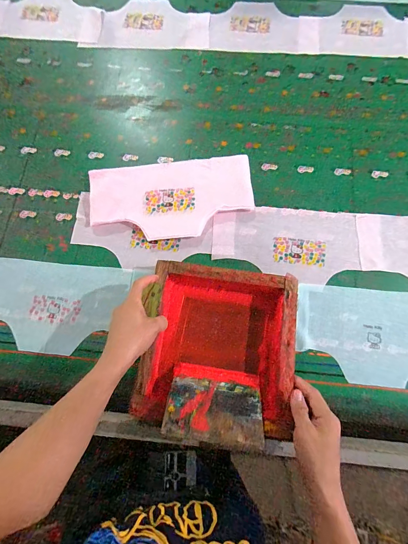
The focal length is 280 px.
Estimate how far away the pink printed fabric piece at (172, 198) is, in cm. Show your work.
Edge pixels: (89, 210), (253, 193)
True size ~ 33.8 cm
Size in pixels = sqrt((253 - 89)**2 + (210 - 193)**2) = 165 px
Depth = focal length * true size / size in pixels = 280 * 33.8 / 165 = 57.4 cm
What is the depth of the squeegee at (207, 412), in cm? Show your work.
Edge pixels: (166, 404), (263, 423)
True size ~ 15.6 cm
Size in pixels = sqrt((263 - 166)**2 + (423 - 404)**2) = 99 px
Depth = focal length * true size / size in pixels = 280 * 15.6 / 99 = 44.1 cm
